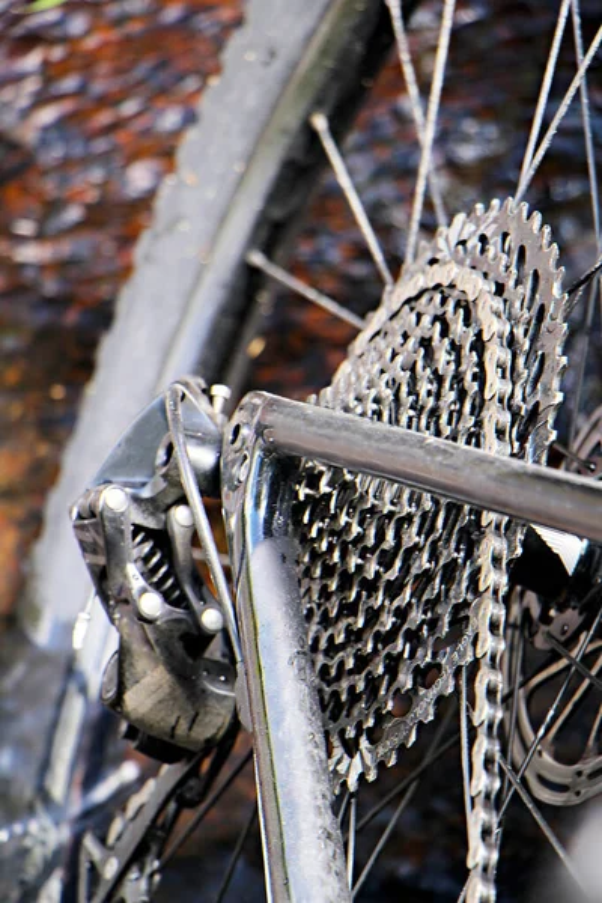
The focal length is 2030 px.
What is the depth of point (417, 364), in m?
0.609
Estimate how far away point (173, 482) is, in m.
0.633
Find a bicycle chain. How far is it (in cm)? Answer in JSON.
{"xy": [425, 544], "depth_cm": 56.9}
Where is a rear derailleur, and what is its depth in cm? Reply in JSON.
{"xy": [158, 628], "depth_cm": 63.3}
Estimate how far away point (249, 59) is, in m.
0.883
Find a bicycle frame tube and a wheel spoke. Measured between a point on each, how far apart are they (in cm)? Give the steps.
Bicycle frame tube: at (282, 693), depth ~ 56.3 cm
Wheel spoke: at (404, 801), depth ~ 68.3 cm
Difference across the image ~ 6.5 cm
Depth difference = 68.3 - 56.3 = 12.0 cm
Straight-line distance = sqrt(difference across the image**2 + depth difference**2) = sqrt(6.5**2 + 12.0**2) = 13.6 cm
